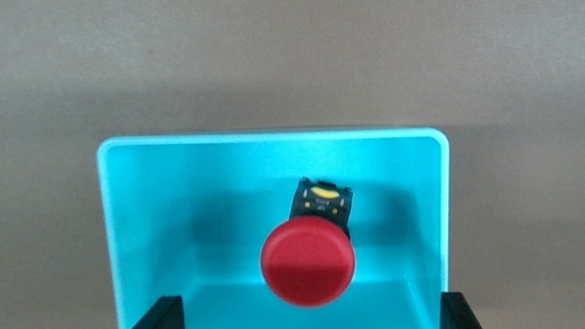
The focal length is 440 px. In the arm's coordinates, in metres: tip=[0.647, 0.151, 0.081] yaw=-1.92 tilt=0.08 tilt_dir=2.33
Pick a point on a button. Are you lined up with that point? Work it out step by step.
Button: pixel (306, 262)
Where the gripper would land: (317, 288)
Gap right in the picture ≈ -0.004 m
Gap up in the picture ≈ 0.012 m
Picture right, in the arm's axes = (cos(yaw), sin(yaw)) = (cos(-1.92), sin(-1.92)) = (-0.342, -0.940)
Picture up, in the arm's axes = (-sin(yaw), cos(yaw)) = (0.940, -0.342)
Move = gap right * picture right + gap up * picture up = -0.004 * (-0.342, -0.940) + 0.012 * (0.940, -0.342) = (0.013, 0.000) m
Goal = tip + move = (0.647, 0.151) + (0.013, 0.000) = (0.660, 0.151) m
Length of the move = sqrt(0.013^2 + 0.000^2) = 0.013 m
Lined up (within 0.02 m)? 0.013 < 0.02, so yes
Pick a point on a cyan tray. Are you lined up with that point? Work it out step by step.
Cyan tray: pixel (148, 202)
Where the gripper would land: (317, 288)
Gap right in the picture ≈ -0.081 m
Gap up in the picture ≈ 0.028 m
Picture right, in the arm's axes = (cos(yaw), sin(yaw)) = (cos(-1.92), sin(-1.92)) = (-0.342, -0.940)
Picture up, in the arm's axes = (-sin(yaw), cos(yaw)) = (0.940, -0.342)
Move = gap right * picture right + gap up * picture up = -0.081 * (-0.342, -0.940) + 0.028 * (0.940, -0.342) = (0.054, 0.067) m
Goal = tip + move = (0.647, 0.151) + (0.054, 0.067) = (0.701, 0.218) m
Length of the move = sqrt(0.054^2 + 0.067^2) = 0.086 m
Lined up (within 0.02 m)? 0.086 >= 0.02, so no
